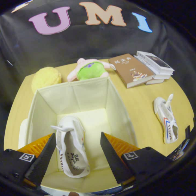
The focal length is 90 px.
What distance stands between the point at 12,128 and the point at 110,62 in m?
0.762

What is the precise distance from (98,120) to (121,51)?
754mm

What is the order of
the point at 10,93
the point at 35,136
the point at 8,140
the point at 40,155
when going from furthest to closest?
the point at 10,93
the point at 8,140
the point at 35,136
the point at 40,155

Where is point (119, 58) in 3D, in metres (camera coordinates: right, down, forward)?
(0.159, -0.302, 0.547)

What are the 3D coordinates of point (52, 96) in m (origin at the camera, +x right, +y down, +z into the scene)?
(-0.135, -0.007, 0.241)

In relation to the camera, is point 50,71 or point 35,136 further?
point 50,71

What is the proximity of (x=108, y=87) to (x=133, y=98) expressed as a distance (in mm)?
203

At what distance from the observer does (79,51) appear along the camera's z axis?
0.657 metres

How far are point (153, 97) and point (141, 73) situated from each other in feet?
0.506

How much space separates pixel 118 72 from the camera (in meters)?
0.472

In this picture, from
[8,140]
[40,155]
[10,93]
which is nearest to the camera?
[40,155]

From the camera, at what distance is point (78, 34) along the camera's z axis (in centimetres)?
51.9

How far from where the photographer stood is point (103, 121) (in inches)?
12.48

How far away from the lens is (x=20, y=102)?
402mm

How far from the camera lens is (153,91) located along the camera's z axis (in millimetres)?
433

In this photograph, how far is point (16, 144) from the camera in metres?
0.231

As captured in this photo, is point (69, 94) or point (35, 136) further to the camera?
point (69, 94)

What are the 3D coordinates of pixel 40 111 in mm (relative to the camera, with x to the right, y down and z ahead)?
(-160, 44, 211)

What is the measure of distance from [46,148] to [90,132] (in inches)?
8.62

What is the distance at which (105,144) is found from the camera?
4.75 inches

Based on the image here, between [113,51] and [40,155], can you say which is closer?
[40,155]

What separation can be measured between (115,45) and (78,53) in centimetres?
34.2

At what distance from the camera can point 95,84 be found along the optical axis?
0.242 meters
